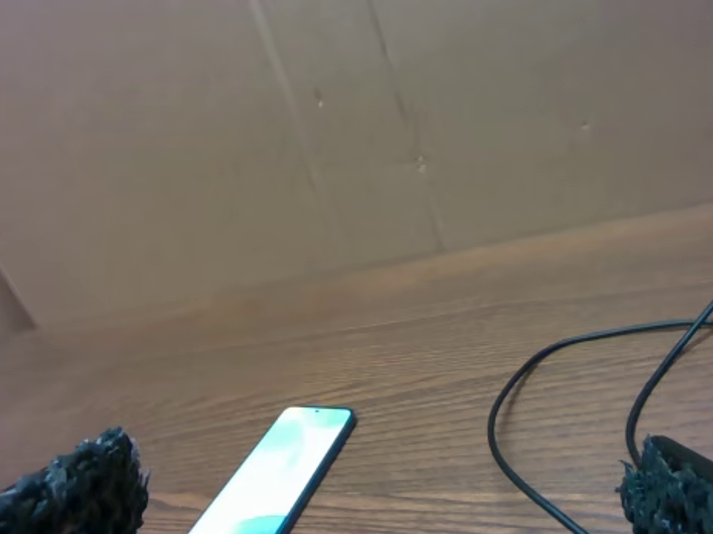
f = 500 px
**Compared with the jaws, is the phone on the left or the right? Use a full sentence.**
Compared with the jaws, the phone is off to the left.

**Can you tell how far the phone is from the camera? Use a full sentence.**
The camera is separated from the phone by 33.5 cm.

